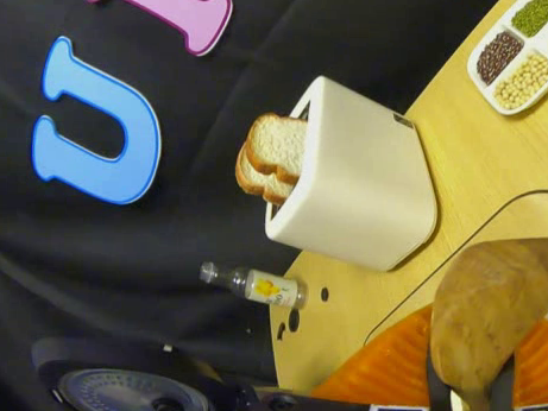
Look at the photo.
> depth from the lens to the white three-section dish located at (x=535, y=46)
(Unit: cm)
Approx. 28.4 cm
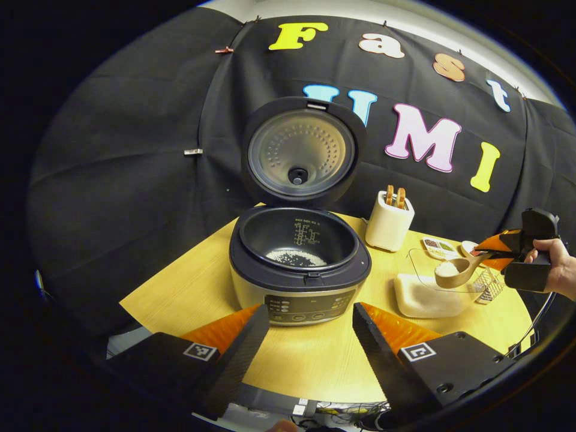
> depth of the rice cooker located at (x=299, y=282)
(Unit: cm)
Approx. 22.5 cm
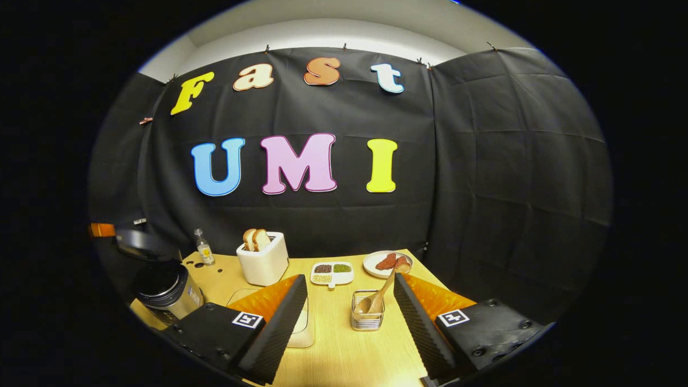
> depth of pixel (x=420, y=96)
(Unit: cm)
Approx. 95.3 cm
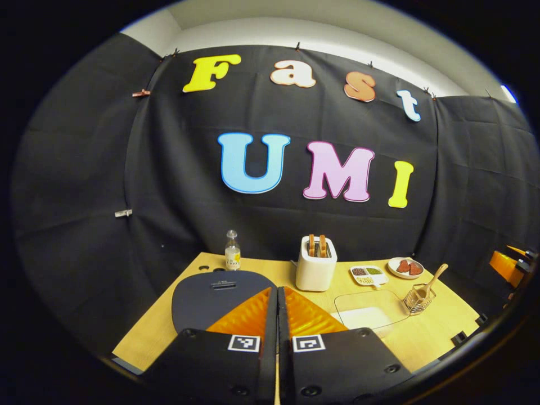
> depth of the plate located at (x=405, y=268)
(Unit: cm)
Approx. 62.8 cm
